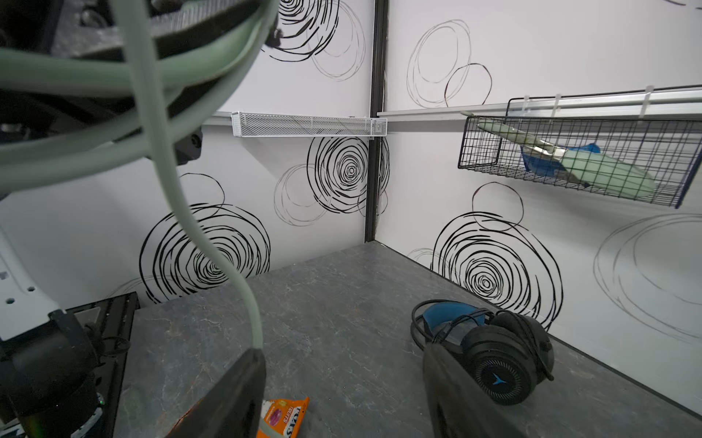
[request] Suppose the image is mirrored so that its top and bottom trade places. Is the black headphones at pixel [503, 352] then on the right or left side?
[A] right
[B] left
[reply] [A] right
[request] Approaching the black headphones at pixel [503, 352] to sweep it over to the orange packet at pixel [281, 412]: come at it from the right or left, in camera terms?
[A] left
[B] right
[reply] [B] right
